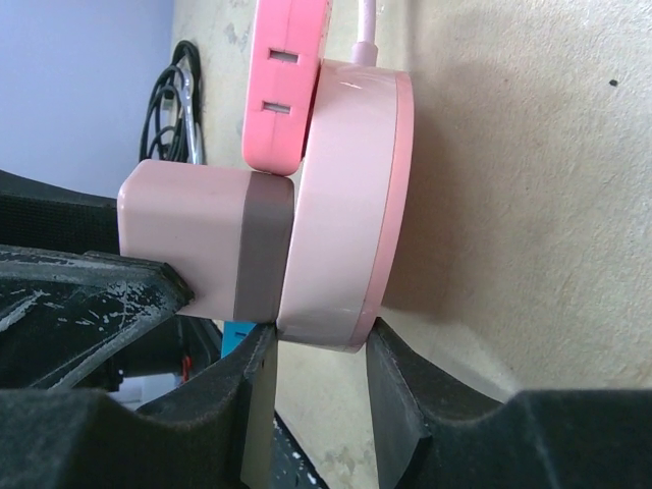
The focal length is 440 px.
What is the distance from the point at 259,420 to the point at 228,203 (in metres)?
0.053

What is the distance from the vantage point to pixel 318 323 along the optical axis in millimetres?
126

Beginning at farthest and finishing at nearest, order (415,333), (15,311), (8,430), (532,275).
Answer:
1. (415,333)
2. (532,275)
3. (15,311)
4. (8,430)

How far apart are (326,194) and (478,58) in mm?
84

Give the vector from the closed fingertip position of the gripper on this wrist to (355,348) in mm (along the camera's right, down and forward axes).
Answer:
(10, 4, -11)

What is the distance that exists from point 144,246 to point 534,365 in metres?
0.116

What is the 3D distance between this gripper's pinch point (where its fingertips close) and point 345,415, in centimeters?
9.3

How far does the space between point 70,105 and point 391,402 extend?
668 millimetres

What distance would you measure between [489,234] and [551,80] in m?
0.049

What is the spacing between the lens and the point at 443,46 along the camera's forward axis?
167 millimetres

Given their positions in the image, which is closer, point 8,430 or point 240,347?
point 8,430

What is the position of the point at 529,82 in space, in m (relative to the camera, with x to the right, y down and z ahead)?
(0.062, -0.050, 0.135)

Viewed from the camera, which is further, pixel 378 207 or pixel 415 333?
pixel 415 333

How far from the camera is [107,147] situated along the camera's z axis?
64.4 centimetres

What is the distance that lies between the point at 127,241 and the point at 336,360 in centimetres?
14.1

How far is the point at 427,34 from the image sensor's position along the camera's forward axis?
17.4cm

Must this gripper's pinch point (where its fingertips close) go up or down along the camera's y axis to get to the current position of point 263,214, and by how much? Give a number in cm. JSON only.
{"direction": "up", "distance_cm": 3.6}

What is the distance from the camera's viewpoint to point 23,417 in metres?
0.033

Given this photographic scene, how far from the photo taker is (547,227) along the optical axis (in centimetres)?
12.8

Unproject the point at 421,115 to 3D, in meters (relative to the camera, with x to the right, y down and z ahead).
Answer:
(0.038, -0.051, 0.176)

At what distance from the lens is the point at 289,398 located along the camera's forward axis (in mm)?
275

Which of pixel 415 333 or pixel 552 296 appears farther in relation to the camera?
pixel 415 333

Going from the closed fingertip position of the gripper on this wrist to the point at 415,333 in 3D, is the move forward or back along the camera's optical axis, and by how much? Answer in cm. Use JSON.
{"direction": "forward", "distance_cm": 2.9}

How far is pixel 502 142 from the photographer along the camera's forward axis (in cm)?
14.2

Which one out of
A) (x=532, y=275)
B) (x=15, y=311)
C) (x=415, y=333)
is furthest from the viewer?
(x=415, y=333)

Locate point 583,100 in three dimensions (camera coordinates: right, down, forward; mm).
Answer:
(71, -40, 120)

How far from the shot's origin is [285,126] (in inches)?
4.56
